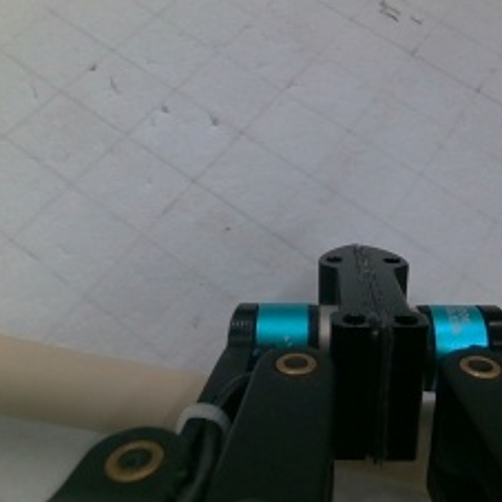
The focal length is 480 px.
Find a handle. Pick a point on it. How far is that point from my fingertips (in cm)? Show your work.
Where the fingertips would meet: pixel (352, 297), depth ~ 11.4 cm
Handle: pixel (9, 370), depth ~ 9.6 cm
Forward = object depth - fingertip depth = 9.6 - 11.4 = -1.8 cm
Right of the fingertips ~ -7.0 cm
Down from the fingertips ~ 1.4 cm
Straight-line distance = sqrt(forward**2 + right**2 + down**2) = sqrt((-1.8)**2 + (-7.0)**2 + 1.4**2) = 7.4 cm
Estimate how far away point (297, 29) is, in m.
0.151
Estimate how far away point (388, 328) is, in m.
0.074
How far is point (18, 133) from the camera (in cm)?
12.5
